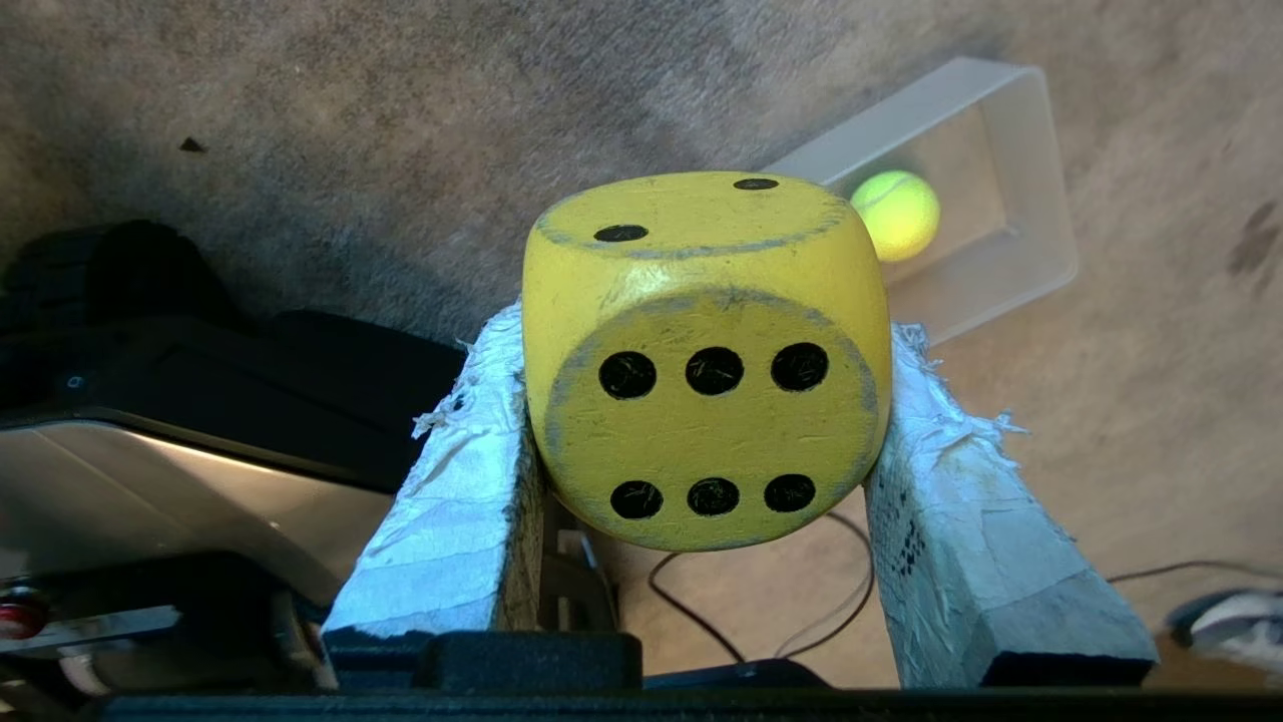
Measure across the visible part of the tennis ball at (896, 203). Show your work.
Actual size ≈ 6.7 cm
Endpoints: (881, 173), (921, 253)
Apparent size = √((921 - 881)² + (253 - 173)²) = 89 px
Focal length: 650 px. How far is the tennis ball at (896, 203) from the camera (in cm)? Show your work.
Distance = focal length × actual size / apparent size = 650 × 6.7 / 89 = 48.9 cm
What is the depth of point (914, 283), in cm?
56.0
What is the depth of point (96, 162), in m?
0.44
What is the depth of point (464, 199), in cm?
47.5
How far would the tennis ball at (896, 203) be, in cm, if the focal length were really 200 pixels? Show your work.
Distance = focal length × actual size / apparent size = 200 × 6.7 / 89 = 15.1 cm
